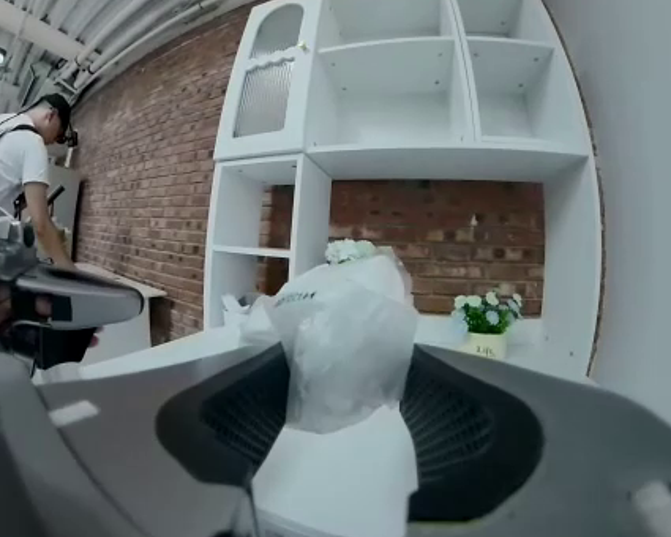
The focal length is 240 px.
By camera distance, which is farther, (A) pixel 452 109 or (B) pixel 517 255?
(B) pixel 517 255

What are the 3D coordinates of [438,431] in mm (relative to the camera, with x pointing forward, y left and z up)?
(69, -32, -55)

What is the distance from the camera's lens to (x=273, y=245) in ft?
3.032

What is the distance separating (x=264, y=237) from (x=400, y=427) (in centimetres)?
79.4

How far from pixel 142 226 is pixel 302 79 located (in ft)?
4.169

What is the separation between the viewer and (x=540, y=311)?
66.2 centimetres

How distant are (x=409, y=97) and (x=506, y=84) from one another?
32.6cm

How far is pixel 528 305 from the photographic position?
675 millimetres

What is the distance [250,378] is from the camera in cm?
7.1

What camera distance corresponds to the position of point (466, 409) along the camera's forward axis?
5.5cm

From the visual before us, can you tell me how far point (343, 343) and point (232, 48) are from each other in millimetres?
1614

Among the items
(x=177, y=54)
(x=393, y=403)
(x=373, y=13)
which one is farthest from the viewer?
(x=177, y=54)

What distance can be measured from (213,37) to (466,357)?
1.893 m

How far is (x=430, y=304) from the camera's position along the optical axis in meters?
0.772

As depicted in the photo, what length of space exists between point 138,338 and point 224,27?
182.2 cm

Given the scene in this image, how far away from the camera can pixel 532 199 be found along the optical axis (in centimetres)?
63.6

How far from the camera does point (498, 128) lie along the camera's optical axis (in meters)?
0.584

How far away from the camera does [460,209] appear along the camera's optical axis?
71.5cm

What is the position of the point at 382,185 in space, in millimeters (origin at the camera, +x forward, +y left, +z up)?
(781, -164, 286)

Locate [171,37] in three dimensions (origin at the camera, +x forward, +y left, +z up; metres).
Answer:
(1.100, 1.314, 1.685)

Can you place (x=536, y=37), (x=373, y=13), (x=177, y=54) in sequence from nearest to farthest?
(x=536, y=37) < (x=373, y=13) < (x=177, y=54)

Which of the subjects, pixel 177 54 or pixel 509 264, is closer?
pixel 509 264

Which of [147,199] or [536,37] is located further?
[147,199]
